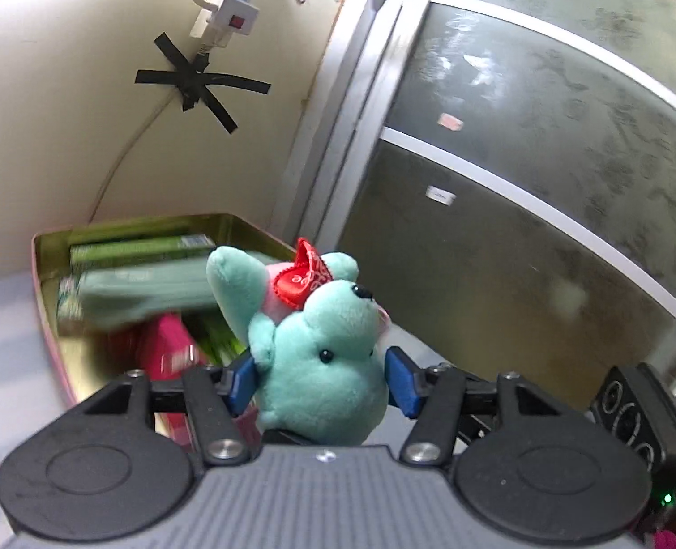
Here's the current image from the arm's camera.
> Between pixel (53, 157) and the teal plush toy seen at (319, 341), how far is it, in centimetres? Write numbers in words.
thirty-seven centimetres
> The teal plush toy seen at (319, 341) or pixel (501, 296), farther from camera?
pixel (501, 296)
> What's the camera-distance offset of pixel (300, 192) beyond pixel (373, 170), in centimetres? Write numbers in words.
nine centimetres
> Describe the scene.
A gripper with black and blue fingers holds a plush toy upside down in front of a bin of colorful items. Behind it are a pale wall with a cord held by black tape and a metal-framed glass panel.
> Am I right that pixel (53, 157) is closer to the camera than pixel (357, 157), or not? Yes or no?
yes
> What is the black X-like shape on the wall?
Strips of black tape
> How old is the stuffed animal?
Can't tell from the photo.
